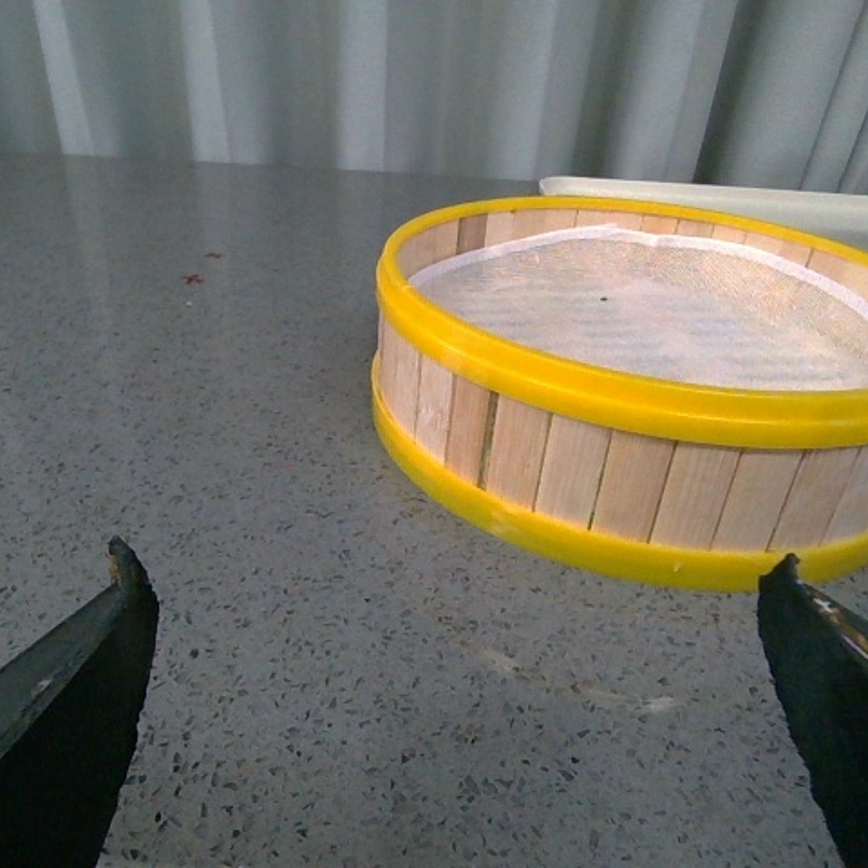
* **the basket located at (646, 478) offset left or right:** 7 cm right.
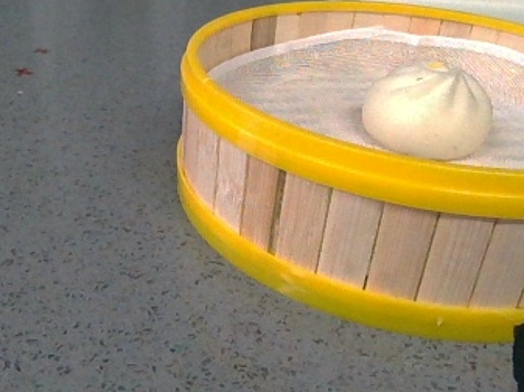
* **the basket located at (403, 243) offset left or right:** 6 cm right.
